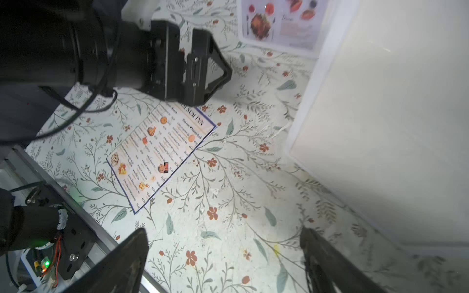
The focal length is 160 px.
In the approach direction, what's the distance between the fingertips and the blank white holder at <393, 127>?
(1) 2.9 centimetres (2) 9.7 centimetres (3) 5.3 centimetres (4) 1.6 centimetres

3

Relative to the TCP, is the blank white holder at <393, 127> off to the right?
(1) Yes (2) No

1

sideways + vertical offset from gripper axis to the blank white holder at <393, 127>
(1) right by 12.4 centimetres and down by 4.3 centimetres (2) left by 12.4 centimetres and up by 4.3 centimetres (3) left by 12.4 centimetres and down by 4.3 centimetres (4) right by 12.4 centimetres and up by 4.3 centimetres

4

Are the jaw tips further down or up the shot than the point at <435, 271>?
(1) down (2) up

2

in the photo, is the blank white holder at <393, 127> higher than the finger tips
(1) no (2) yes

2

